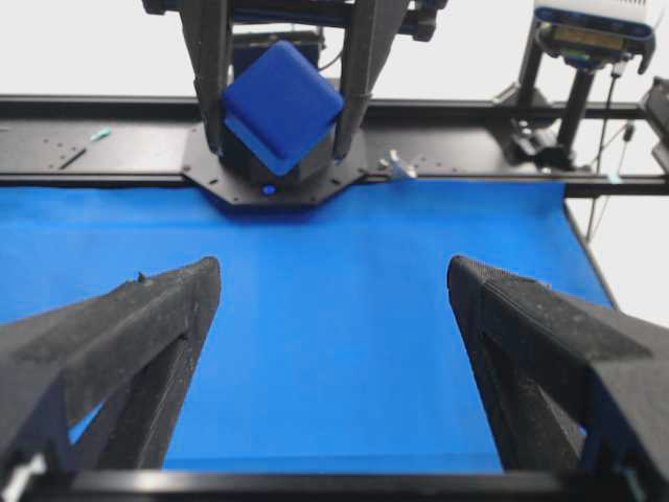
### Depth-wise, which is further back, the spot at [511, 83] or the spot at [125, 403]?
The spot at [511, 83].

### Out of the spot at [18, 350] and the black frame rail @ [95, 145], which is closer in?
The spot at [18, 350].

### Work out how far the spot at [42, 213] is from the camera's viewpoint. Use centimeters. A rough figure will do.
67 cm.

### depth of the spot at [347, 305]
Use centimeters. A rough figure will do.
60 cm.

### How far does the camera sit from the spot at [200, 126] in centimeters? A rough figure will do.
77 cm.

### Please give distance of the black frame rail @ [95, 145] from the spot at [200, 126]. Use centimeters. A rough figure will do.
13 cm.

